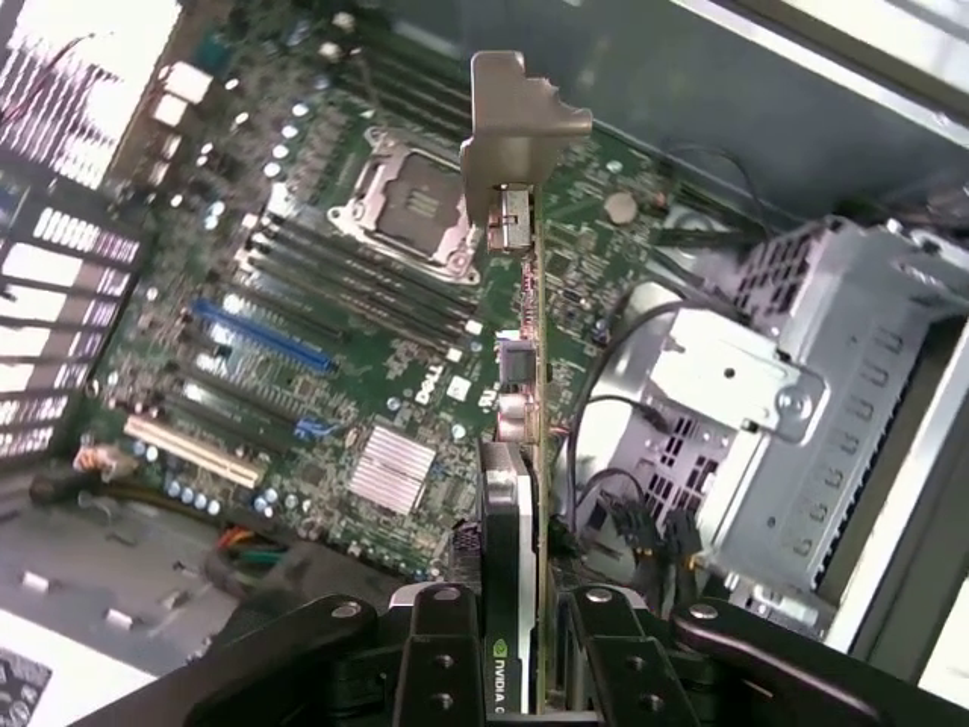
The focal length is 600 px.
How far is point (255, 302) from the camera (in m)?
0.37
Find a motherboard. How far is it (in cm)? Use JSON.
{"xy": [297, 371], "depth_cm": 37.3}
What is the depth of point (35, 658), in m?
0.23
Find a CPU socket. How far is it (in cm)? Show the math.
Position in the image: (405, 208)
Endpoints: (397, 260), (447, 155)
Size in the image = √((447 - 397)² + (260 - 155)²) = 116 px
True size ≈ 7.2 cm
Distance from the camera = focal length · true size / size in the image = 600 · 7.2 / 116 = 37.2 cm
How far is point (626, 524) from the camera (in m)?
0.29
